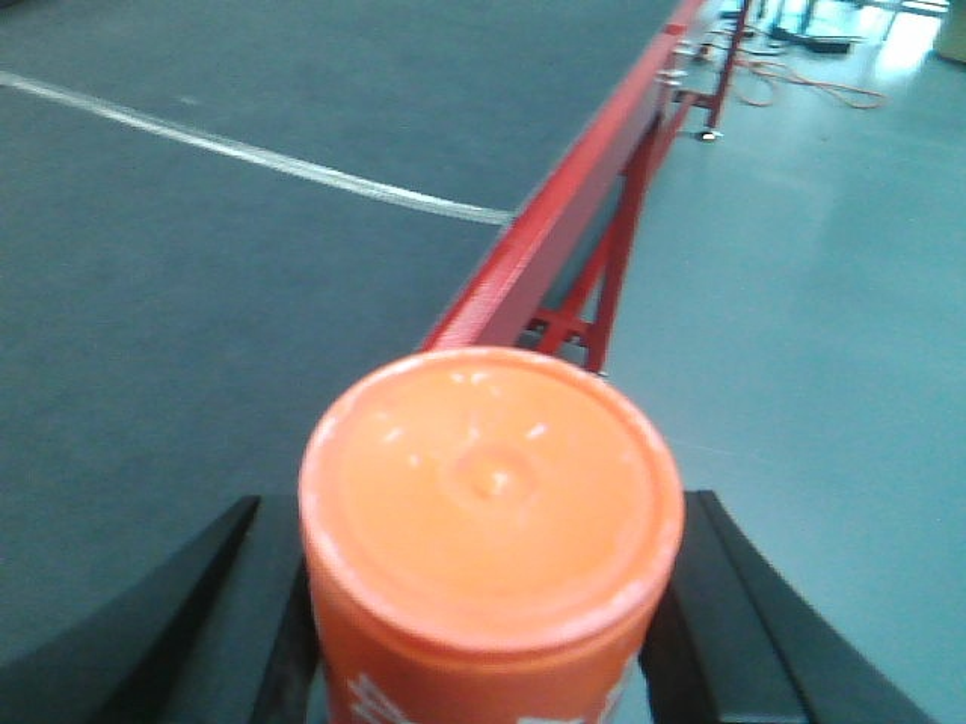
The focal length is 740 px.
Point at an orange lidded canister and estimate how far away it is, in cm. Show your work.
Pixel: (492, 481)
Edges: (301, 535), (682, 535)
Size in the image = 682 - 301 = 381 px
True size ≈ 4.6 cm
Distance from the camera = focal length * true size / size in the image = 740 * 4.6 / 381 = 8.9 cm
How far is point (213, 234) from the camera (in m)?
0.690
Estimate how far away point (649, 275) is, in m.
1.892
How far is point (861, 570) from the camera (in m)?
1.310
